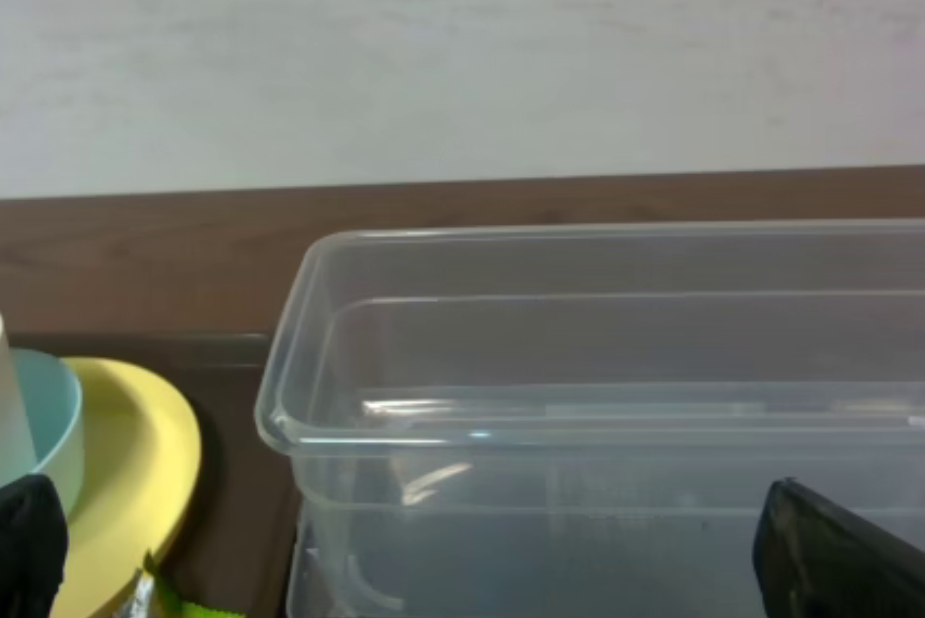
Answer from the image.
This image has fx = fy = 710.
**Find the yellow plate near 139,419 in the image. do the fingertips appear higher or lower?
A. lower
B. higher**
A

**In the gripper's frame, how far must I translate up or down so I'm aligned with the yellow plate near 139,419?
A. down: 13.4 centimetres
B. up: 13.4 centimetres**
A

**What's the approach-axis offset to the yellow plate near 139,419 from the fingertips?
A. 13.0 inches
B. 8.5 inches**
B

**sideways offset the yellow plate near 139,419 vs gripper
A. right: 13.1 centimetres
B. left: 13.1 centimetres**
B

